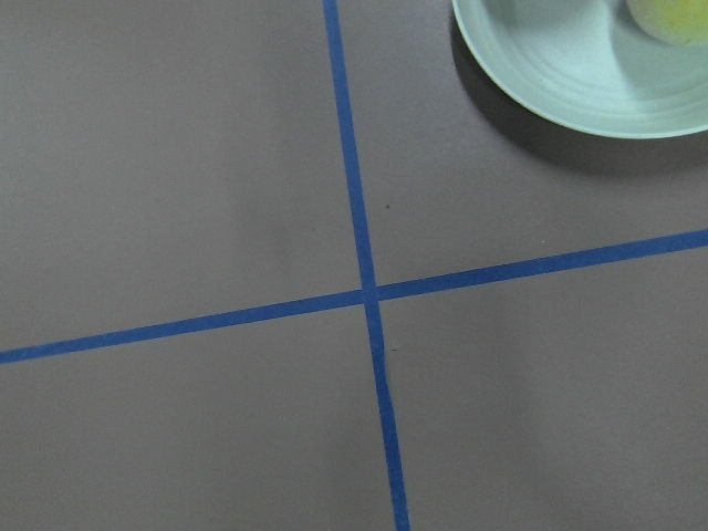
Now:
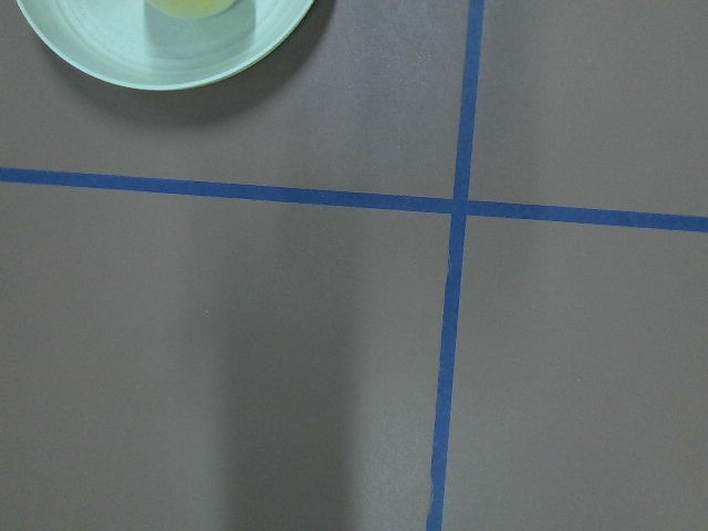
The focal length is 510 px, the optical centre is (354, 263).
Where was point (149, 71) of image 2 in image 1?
[647, 116]
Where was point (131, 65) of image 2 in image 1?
[627, 116]
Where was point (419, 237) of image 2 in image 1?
out of view
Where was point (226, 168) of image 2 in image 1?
out of view
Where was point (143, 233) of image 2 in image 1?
[675, 301]
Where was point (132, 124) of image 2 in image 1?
[623, 181]
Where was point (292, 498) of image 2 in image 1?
out of view
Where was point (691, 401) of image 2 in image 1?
out of view
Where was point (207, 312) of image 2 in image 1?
out of view
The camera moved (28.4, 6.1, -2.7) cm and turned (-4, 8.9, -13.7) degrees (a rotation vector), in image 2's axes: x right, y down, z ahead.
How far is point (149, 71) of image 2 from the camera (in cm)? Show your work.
Match in image 1: (647, 116)
Lens distortion: small
Corrected for the turn = (647, 116) rotated by (4, -8.9, 13.7) degrees = (582, 151)
Parallax in x = 582 - 149 = 433 px
Pixels from centre = 582 - 354 = 228 px
Depth = (focal length * move right - pixels from centre * move ahead) / parallax = (510 * 28.4 - 228 * (-2.7)) / 433 = (14484 - (-615.6)) / 433 = 15099.6 / 433 = 34.9 cm
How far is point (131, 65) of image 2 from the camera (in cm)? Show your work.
Match in image 1: (627, 116)
Lens distortion: small
Corrected for the turn = (627, 116) rotated by (4, -8.9, 13.7) degrees = (565, 146)
Parallax in x = 565 - 131 = 434 px
Pixels from centre = 565 - 354 = 211 px
Depth = (focal length * move right - pixels from centre * move ahead) / parallax = (510 * 28.4 - 211 * (-2.7)) / 434 = (14484 - (-569.7)) / 434 = 15053.7 / 434 = 34.7 cm
